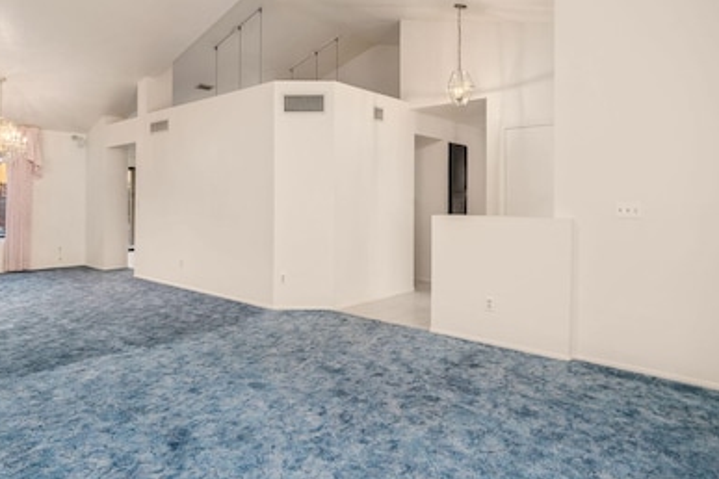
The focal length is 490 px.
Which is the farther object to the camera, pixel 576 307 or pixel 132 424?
pixel 576 307

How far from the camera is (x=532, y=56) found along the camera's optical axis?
5953mm

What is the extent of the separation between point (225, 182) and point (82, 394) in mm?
3604

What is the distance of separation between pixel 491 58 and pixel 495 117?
0.73 meters

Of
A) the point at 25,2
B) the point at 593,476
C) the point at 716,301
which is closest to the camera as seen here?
the point at 593,476

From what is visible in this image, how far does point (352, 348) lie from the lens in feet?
14.2

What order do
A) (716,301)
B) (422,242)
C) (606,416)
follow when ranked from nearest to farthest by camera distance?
(606,416) < (716,301) < (422,242)

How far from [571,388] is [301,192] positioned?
3.33 m

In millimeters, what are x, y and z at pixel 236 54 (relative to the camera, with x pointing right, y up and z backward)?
(-2068, 3080, -7741)

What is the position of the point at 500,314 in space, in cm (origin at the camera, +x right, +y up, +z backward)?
(121, -65, -464)

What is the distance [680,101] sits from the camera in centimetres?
387

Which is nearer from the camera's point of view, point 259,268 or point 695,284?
point 695,284

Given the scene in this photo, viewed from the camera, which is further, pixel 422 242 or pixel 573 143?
pixel 422 242

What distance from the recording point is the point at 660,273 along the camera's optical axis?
158 inches

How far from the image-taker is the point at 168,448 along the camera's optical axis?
2.47 meters

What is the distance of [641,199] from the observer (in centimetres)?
403

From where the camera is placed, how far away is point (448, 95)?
6197 millimetres

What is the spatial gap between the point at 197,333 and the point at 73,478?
2.44 meters

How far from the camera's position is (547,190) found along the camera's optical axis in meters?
6.11

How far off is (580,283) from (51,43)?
665 centimetres

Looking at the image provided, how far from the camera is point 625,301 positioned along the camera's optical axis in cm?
414

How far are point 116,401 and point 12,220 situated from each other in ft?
22.2

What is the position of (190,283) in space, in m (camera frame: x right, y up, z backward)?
(-2.46, -0.61, -6.78)
